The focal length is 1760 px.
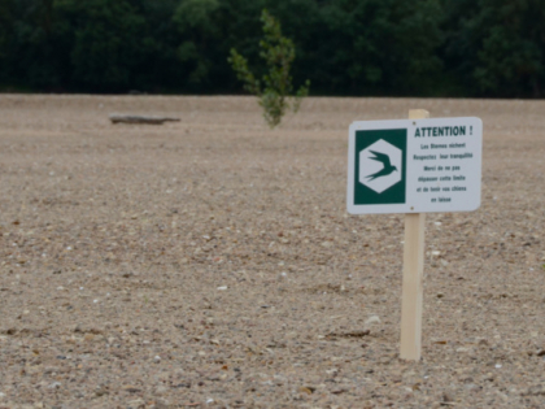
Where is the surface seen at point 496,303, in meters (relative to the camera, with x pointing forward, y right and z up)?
(12.10, 1.54, -0.68)

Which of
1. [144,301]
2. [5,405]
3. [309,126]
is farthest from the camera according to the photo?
[309,126]

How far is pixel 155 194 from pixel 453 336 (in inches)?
431

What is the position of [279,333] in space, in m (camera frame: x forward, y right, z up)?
(10.48, 0.04, -0.76)

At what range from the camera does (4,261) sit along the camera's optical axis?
14.8 m

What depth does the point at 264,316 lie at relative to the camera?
1134 centimetres

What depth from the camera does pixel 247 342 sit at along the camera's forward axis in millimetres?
10072

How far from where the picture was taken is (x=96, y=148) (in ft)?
108

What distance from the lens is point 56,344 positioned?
9.95m

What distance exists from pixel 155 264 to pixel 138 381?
6085mm

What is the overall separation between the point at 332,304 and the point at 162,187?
10168 mm

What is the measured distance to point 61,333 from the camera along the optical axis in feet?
34.3

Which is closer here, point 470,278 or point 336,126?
point 470,278

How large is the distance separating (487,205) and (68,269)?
6.57m

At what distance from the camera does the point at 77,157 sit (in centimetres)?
2947

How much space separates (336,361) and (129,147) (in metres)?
24.4

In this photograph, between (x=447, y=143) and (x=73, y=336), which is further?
(x=73, y=336)

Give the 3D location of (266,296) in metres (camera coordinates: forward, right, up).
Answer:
(12.52, -0.04, -0.65)

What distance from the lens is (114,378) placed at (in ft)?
28.7

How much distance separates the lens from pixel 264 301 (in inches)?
480

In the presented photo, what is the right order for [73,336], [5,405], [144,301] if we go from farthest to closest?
1. [144,301]
2. [73,336]
3. [5,405]

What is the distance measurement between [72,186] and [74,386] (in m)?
14.1

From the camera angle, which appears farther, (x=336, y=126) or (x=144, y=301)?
(x=336, y=126)
